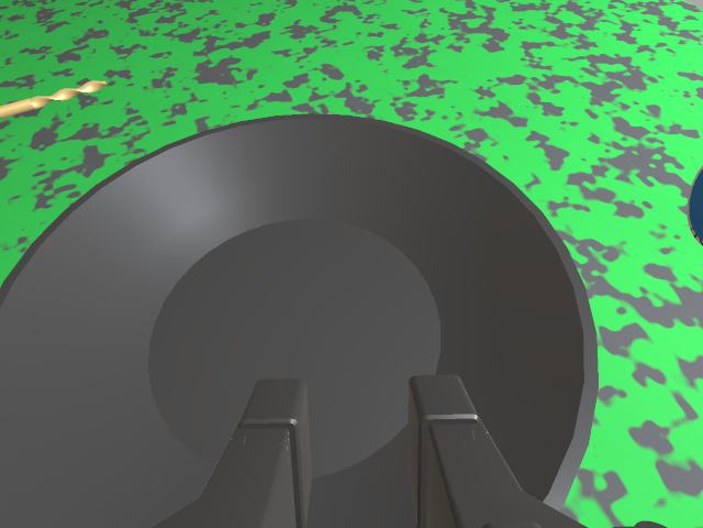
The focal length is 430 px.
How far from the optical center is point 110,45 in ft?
0.832

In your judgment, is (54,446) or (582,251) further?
(582,251)

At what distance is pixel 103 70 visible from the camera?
23.6 centimetres

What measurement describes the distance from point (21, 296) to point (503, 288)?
0.435ft

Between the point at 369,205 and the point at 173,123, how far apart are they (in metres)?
0.112

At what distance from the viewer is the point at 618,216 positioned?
6.24 inches

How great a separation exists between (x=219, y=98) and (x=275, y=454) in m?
0.194

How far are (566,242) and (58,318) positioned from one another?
0.161m

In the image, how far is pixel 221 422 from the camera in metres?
0.114

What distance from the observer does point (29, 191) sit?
0.583ft

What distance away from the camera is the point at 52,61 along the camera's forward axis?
0.245 m

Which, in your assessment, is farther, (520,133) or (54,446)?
(520,133)

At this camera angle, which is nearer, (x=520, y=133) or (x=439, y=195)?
(x=439, y=195)

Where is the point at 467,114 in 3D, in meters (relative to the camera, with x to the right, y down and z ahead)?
(0.053, -0.068, 0.200)

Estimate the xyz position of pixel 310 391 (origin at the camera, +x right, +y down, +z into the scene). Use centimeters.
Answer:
(-1.1, 3.4, 11.8)

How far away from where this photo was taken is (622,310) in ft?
0.441

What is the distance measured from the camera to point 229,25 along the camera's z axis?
0.866 feet

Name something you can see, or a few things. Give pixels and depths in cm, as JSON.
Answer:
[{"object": "plate", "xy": [286, 292], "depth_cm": 13.8}]
